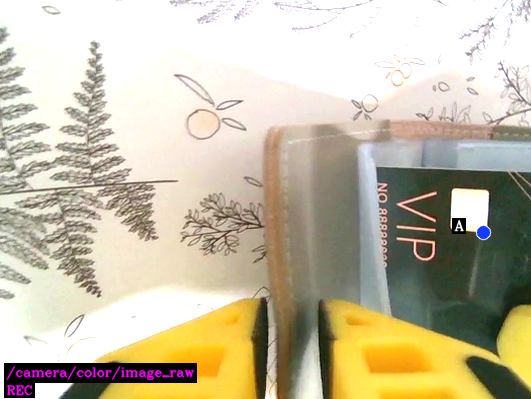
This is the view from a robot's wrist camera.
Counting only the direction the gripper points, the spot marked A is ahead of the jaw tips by 0.5 inches.
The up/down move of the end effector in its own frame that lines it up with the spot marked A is 0.6 inches up.
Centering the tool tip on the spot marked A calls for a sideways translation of 1.9 inches right.
